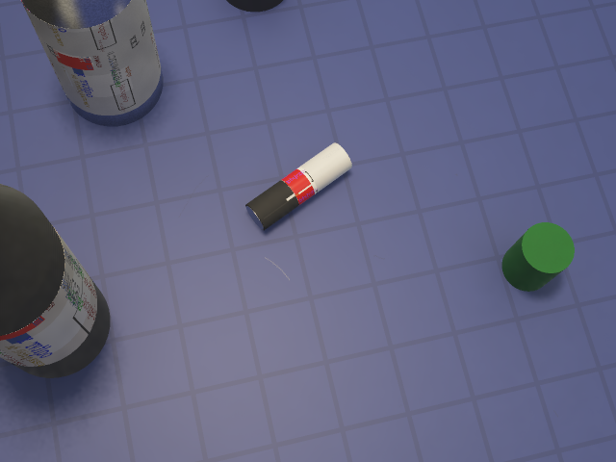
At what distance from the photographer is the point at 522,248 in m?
0.45

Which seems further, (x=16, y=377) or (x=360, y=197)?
(x=360, y=197)

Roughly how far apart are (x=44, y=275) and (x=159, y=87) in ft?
0.66

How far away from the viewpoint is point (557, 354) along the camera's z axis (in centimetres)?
47.6

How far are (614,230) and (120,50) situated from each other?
302 millimetres

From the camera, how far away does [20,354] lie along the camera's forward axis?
38.8 cm

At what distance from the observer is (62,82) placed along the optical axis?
1.548 ft

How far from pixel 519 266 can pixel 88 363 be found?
24.2 centimetres

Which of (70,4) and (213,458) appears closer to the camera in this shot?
(70,4)

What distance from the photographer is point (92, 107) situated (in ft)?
1.58

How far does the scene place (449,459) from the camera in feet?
1.49

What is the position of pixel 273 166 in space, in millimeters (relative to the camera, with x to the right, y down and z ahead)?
(-20, -38, 503)

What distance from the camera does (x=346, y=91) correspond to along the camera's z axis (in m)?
0.52

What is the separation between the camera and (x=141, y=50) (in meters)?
0.45

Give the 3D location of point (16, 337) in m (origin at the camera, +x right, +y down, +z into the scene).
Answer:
(-0.124, 0.045, 0.357)

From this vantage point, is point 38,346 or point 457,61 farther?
point 457,61

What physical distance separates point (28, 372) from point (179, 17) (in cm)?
23.6

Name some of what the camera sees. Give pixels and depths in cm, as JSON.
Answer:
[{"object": "cylinder", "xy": [538, 256], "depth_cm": 45.2}]
